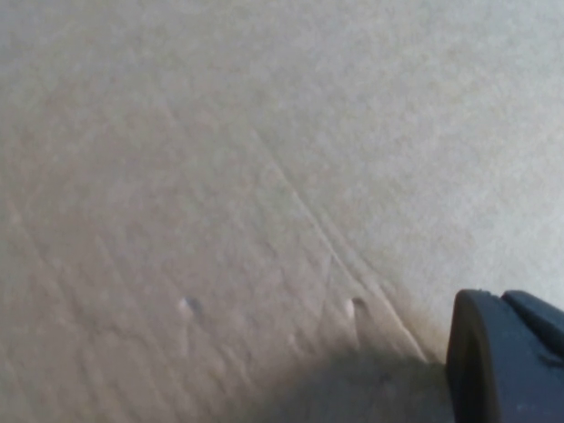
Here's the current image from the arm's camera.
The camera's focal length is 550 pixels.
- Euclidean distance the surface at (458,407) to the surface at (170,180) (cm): 6.7
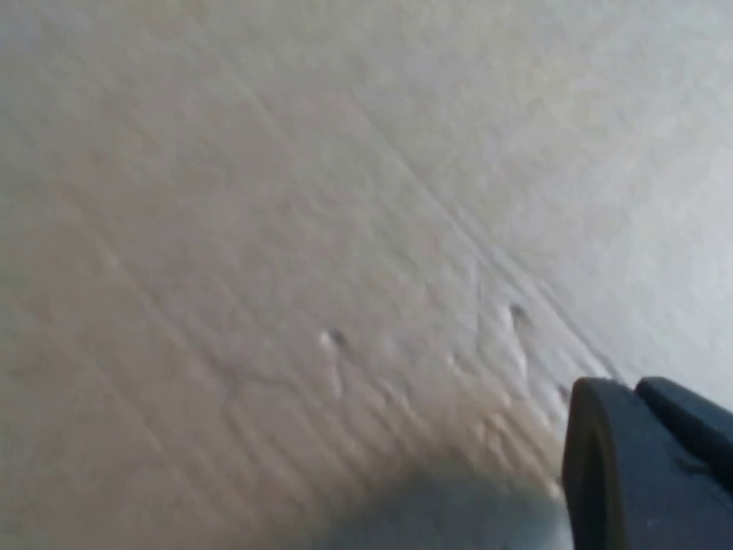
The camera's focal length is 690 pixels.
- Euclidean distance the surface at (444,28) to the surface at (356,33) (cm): 2.1
